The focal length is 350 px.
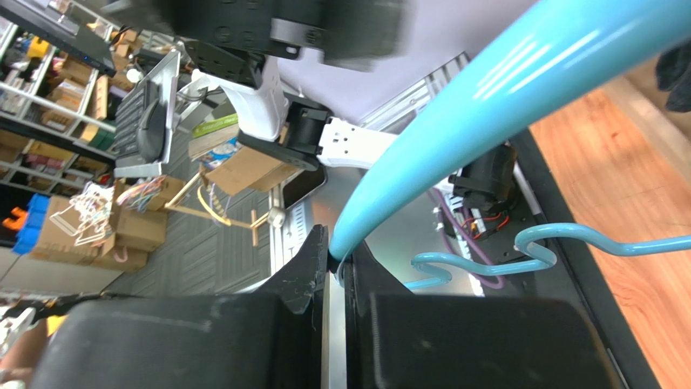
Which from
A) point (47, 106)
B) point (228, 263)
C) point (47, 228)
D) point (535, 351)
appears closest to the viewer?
point (535, 351)

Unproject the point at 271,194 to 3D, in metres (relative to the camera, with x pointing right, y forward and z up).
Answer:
(-0.193, 0.966, -0.002)

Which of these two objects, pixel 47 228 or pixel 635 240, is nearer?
pixel 635 240

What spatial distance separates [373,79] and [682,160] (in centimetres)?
50.4

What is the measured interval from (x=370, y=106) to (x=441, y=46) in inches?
7.83

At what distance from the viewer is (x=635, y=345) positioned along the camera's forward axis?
400 millimetres

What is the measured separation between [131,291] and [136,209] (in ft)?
2.809

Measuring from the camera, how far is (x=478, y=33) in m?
0.655

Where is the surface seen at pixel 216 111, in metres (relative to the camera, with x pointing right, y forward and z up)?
(-0.261, 0.728, 0.171)

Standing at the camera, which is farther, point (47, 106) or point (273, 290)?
point (47, 106)

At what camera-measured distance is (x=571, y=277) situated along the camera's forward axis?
46.1 centimetres

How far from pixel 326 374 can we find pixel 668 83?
400mm

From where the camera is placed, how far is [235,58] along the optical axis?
0.909 ft

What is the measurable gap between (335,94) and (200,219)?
258.6cm

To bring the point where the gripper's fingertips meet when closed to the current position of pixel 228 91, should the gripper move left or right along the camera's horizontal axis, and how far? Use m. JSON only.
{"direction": "left", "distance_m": 0.120}

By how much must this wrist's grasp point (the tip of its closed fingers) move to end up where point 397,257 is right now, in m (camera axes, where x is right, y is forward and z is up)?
(0.105, 0.491, -0.102)

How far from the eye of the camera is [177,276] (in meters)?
2.944

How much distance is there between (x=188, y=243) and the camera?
300.2 centimetres

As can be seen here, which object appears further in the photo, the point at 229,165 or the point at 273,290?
the point at 229,165

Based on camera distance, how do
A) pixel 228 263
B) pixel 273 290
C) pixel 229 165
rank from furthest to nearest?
pixel 228 263 > pixel 229 165 > pixel 273 290

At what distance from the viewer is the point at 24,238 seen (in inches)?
121.24

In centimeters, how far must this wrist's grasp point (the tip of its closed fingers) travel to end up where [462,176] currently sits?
34.4

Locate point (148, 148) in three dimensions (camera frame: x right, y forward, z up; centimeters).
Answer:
(-30.6, 54.9, 7.1)

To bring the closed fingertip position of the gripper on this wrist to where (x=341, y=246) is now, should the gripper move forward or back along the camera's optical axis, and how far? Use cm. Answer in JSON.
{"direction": "back", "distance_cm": 5.1}

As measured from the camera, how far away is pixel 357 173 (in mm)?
771

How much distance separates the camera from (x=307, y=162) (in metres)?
0.502

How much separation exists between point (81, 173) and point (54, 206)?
0.924 m
